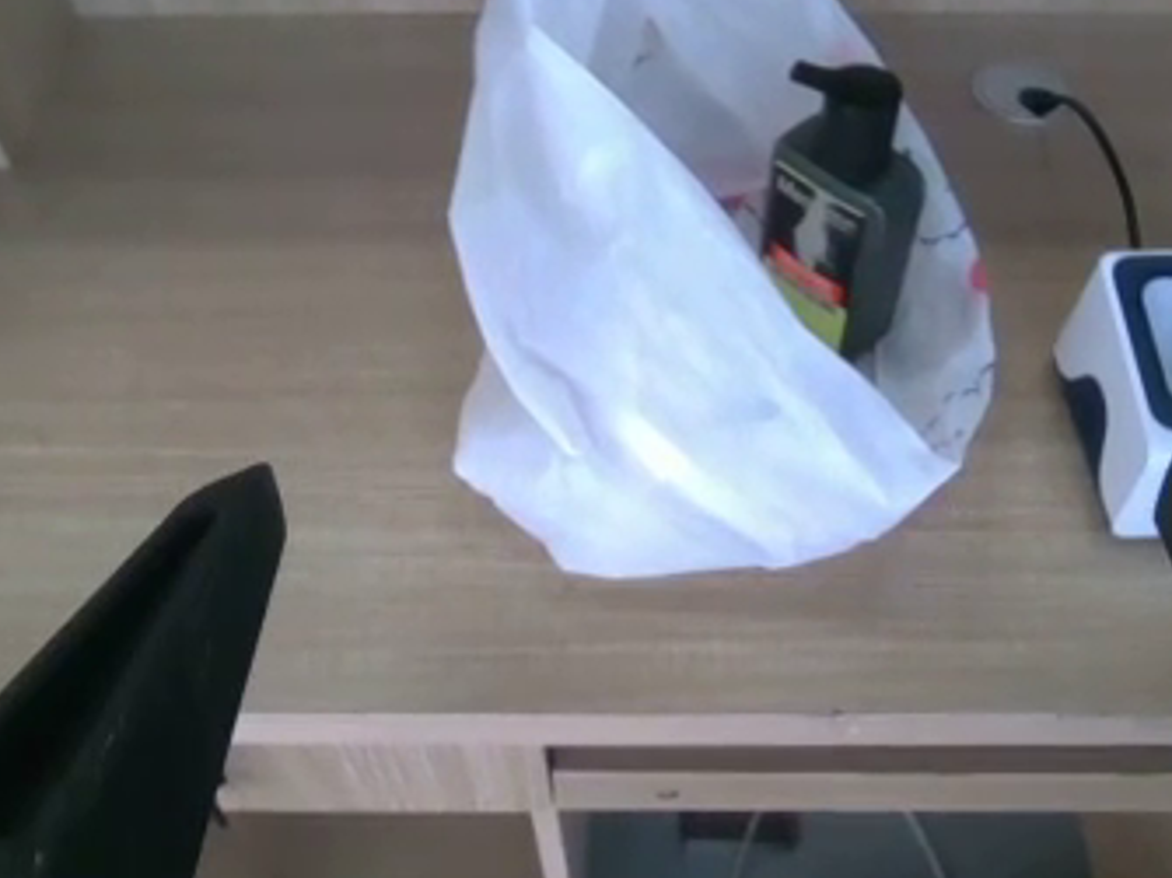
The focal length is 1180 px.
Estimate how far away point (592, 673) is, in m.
0.44
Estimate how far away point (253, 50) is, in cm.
65.7
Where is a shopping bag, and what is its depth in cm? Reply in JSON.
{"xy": [645, 386], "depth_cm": 41.8}
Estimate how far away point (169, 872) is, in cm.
10.3
